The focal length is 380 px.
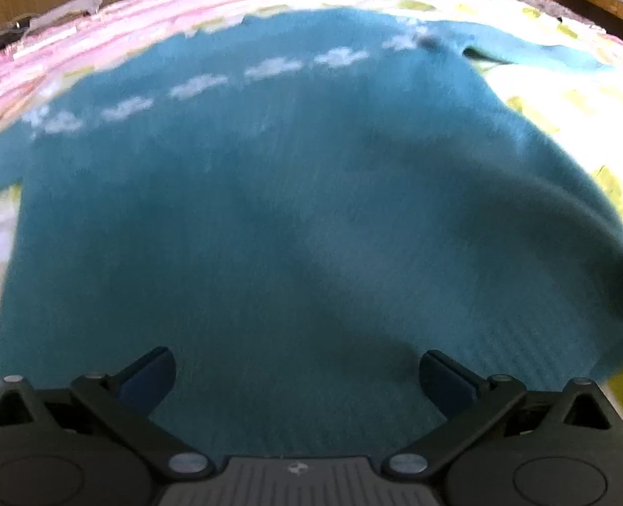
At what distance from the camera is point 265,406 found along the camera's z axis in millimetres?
146

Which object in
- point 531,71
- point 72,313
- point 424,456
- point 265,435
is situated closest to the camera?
point 424,456

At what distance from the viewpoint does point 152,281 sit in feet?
0.60

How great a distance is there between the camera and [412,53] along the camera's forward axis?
12.25 inches

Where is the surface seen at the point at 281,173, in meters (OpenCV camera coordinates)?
(-0.018, -0.049, 0.228)

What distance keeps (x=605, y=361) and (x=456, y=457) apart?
5.71 inches

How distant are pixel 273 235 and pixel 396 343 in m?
0.09

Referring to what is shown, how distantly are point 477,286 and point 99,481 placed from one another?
0.575ft

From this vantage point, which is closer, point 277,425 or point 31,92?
point 277,425

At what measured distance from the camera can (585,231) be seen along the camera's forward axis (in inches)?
7.18

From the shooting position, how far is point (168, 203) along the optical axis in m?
0.22

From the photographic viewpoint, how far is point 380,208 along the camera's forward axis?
0.683ft

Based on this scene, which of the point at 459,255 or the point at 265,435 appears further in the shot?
the point at 459,255

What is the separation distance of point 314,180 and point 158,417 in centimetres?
15.6

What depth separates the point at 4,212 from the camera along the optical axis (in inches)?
9.52

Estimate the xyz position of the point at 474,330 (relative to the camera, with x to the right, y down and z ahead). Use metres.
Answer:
(0.076, 0.035, 0.160)

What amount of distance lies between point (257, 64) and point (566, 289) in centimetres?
31.8

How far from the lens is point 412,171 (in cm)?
22.6

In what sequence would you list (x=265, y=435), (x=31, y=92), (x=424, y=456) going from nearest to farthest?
(x=424, y=456)
(x=265, y=435)
(x=31, y=92)

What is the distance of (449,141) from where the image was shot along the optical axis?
24.1 centimetres

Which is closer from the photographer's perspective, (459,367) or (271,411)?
(459,367)

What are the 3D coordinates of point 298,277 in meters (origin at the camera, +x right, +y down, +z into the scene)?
(-0.006, 0.012, 0.182)

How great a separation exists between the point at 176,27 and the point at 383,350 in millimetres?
619
